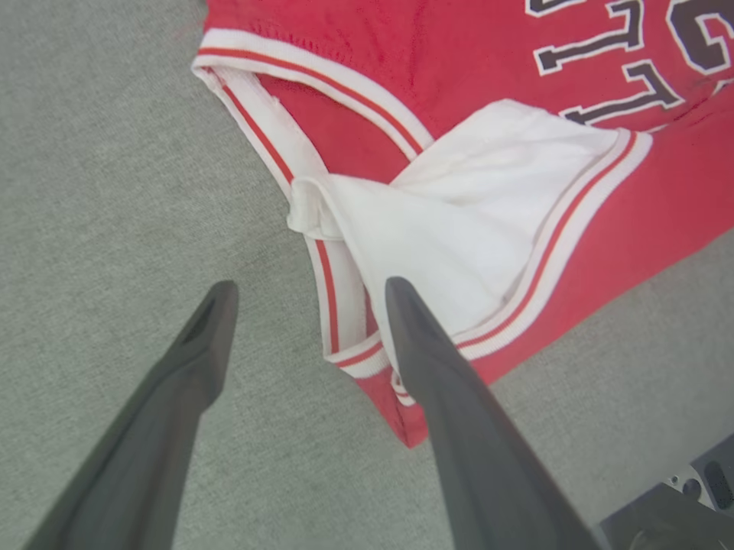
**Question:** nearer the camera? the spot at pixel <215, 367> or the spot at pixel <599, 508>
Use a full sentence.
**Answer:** When the spot at pixel <215, 367> and the spot at pixel <599, 508> are compared by distance to the camera, the closer is the spot at pixel <215, 367>.

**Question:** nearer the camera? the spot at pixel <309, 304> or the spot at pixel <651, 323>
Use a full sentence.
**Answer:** When the spot at pixel <309, 304> and the spot at pixel <651, 323> are compared by distance to the camera, the closer is the spot at pixel <309, 304>.

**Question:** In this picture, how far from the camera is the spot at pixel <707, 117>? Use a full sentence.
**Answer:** The distance between the camera and the spot at pixel <707, 117> comes out to 192 mm.

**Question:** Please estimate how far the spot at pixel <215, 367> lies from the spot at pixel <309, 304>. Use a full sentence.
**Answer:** The distance from the spot at pixel <215, 367> to the spot at pixel <309, 304> is 95 mm.

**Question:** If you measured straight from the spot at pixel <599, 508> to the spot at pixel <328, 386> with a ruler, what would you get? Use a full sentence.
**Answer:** The straight-line distance between the spot at pixel <599, 508> and the spot at pixel <328, 386> is 168 mm.

